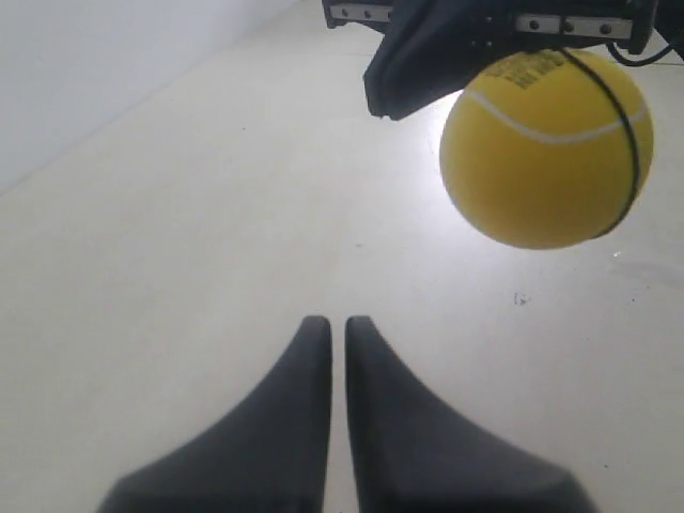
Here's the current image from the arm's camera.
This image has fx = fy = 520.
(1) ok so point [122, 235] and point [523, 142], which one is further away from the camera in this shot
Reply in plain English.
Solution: Point [122, 235] lies farther out.
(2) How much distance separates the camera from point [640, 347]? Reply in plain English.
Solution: Close to 310 mm.
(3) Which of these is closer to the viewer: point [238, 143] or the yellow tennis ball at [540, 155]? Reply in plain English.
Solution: The closer one is the yellow tennis ball at [540, 155].
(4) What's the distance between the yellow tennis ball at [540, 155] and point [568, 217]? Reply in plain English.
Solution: Just about 22 mm.
